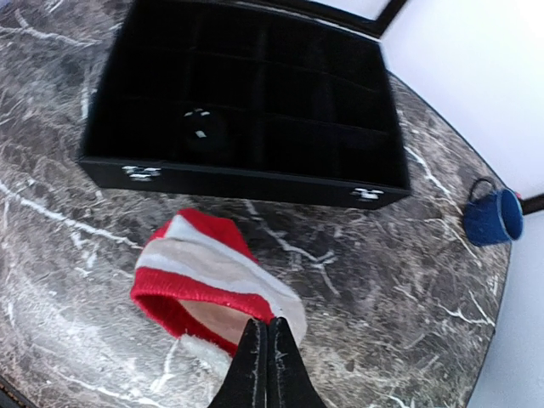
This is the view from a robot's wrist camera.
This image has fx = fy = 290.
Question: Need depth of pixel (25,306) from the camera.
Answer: 23.3 cm

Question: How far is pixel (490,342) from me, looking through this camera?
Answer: 38.2 cm

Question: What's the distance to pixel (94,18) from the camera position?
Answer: 34.5 cm

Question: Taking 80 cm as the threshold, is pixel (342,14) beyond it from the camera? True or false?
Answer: false

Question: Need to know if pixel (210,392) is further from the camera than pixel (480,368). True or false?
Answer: false

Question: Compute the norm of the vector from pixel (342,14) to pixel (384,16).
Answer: 6.3 cm

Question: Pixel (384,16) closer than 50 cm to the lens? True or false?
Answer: true

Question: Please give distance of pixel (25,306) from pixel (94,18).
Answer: 42.3 cm

